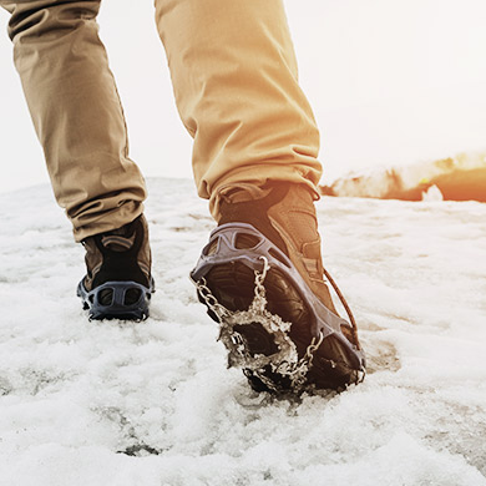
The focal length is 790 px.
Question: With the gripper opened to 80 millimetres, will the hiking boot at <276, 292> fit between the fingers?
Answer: no

